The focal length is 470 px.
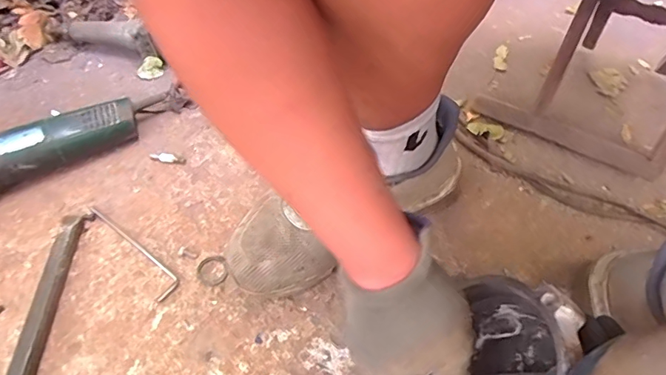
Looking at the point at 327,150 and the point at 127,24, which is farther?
the point at 127,24

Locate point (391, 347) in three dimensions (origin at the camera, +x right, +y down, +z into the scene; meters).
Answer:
(0.038, 0.106, 0.308)

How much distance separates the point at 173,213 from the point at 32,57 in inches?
17.68

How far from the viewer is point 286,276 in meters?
0.488

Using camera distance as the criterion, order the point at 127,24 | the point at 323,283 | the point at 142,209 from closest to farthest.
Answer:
1. the point at 323,283
2. the point at 142,209
3. the point at 127,24

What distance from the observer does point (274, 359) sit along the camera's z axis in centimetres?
48.7

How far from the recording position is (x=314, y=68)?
10.40 inches

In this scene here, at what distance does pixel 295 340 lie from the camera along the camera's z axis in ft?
1.635

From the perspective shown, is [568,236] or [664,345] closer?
[664,345]

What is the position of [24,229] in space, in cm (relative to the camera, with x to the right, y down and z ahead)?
(-38.8, 5.3, 58.8)

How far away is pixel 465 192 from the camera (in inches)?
24.16

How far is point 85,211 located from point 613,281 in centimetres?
62.3

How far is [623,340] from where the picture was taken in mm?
280

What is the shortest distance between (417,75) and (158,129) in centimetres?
45.2

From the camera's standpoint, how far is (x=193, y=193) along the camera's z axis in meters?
0.612

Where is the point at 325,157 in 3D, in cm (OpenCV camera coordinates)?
(-0.5, -1.7, 27.3)

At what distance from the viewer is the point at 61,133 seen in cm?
61.2

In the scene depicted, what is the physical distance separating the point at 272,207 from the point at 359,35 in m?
0.263

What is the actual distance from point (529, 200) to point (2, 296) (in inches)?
25.12

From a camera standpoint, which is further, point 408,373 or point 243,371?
point 243,371

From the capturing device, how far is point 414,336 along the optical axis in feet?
1.010

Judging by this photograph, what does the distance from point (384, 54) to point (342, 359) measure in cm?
31.7

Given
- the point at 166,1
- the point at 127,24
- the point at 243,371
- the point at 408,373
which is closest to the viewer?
the point at 166,1
